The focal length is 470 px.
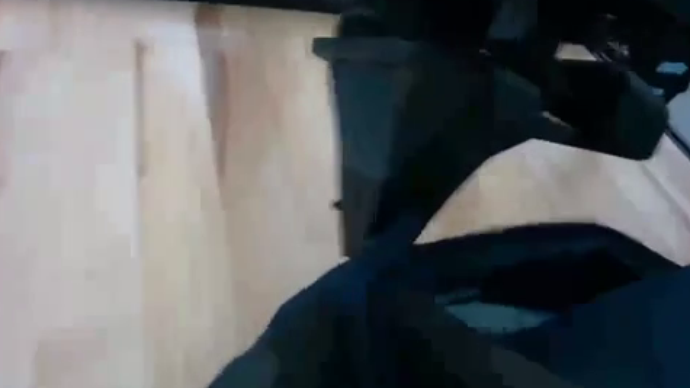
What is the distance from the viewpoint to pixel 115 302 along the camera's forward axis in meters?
0.223

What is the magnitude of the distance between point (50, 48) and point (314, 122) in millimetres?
198

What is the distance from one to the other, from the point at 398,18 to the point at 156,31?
0.299 m

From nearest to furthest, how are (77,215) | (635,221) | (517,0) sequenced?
1. (517,0)
2. (77,215)
3. (635,221)

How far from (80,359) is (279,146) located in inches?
7.12

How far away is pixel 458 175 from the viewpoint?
0.163m

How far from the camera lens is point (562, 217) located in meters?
0.358

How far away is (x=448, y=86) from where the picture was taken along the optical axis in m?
0.149

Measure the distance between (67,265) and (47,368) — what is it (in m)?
0.054

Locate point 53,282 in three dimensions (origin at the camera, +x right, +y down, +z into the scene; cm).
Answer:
(-14.4, 4.4, 22.1)

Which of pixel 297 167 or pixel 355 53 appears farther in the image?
pixel 297 167

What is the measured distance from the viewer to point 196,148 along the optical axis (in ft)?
0.997

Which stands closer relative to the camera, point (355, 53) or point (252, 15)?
point (355, 53)

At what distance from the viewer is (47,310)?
212mm

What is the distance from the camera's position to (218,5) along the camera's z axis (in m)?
0.424

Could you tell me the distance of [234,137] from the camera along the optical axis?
0.320 metres

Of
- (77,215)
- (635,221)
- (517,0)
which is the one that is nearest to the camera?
(517,0)

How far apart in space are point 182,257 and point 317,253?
7.7 centimetres

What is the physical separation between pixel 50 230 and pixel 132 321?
7.1 centimetres

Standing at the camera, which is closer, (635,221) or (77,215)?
(77,215)

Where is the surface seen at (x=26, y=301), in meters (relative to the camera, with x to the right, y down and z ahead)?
(-0.151, 0.051, 0.211)

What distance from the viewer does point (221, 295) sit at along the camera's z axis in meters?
0.242

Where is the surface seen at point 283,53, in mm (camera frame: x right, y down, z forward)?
(-52, -118, 401)
